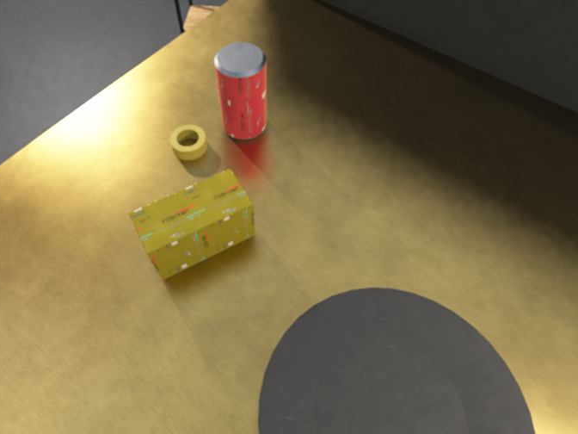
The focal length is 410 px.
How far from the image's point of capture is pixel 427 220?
21.56 inches

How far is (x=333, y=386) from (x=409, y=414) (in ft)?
0.263

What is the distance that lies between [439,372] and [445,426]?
5.2 cm

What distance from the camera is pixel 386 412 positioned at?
0.424m

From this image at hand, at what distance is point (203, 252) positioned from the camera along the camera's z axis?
0.485m

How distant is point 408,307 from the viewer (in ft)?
1.537

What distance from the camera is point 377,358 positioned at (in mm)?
450

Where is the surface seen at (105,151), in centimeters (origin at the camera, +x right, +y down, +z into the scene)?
(-26.9, -9.6, 58.0)

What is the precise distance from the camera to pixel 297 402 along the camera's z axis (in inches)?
16.45

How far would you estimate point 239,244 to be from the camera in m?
0.515

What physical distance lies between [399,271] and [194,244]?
0.249 meters

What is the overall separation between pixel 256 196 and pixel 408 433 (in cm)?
32.4

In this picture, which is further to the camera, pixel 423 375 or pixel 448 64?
pixel 448 64

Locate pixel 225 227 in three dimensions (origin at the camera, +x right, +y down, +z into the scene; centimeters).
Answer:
(-7.4, 1.2, 46.7)

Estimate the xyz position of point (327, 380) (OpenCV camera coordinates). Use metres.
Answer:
(0.040, 0.173, 0.436)

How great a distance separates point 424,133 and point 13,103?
1.793m

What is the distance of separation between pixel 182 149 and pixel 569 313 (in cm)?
52.0

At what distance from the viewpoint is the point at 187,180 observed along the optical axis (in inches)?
22.09

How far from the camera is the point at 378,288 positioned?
473 mm
